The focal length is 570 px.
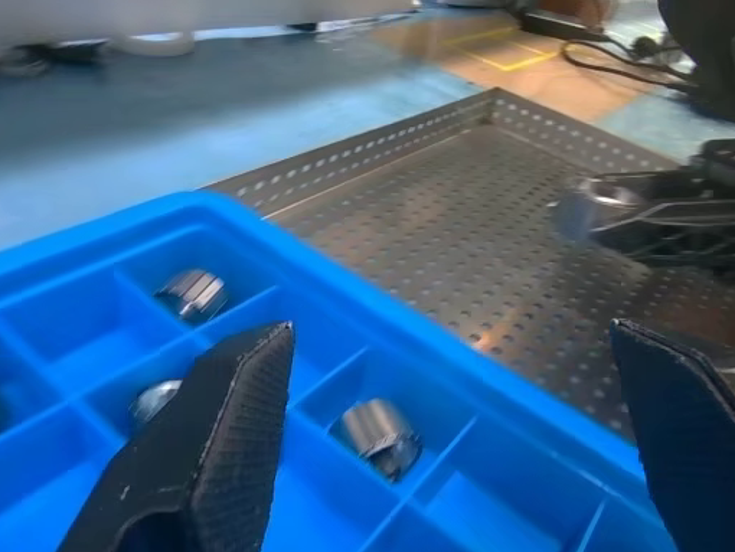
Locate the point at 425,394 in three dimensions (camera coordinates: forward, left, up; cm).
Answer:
(24.3, -2.6, -5.1)

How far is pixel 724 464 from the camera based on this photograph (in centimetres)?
6.8

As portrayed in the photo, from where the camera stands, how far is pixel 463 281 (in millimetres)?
368

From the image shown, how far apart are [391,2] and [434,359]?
778mm

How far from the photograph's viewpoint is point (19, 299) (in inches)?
9.38

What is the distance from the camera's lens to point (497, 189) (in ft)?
1.599

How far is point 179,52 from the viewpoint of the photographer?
61.7 centimetres

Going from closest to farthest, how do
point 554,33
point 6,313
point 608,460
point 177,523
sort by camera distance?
point 177,523 < point 608,460 < point 6,313 < point 554,33

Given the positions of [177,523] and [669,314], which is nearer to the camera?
[177,523]

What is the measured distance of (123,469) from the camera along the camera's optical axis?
67 millimetres

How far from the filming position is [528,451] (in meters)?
0.221

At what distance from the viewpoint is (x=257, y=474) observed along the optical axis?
0.269 ft

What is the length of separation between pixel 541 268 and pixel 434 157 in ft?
0.561

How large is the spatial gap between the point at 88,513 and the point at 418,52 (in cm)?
79.5

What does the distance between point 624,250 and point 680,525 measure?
0.181 m

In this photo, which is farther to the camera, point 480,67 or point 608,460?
point 480,67

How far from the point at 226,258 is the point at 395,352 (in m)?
0.103

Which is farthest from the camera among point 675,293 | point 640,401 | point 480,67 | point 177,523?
point 480,67

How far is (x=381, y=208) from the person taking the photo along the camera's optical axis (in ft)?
1.413

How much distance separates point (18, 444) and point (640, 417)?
0.657 feet

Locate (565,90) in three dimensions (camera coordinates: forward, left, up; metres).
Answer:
(0.763, -0.272, 0.256)

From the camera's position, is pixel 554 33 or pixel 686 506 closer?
pixel 686 506

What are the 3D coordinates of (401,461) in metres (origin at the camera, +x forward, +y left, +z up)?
(0.223, -0.014, -0.074)
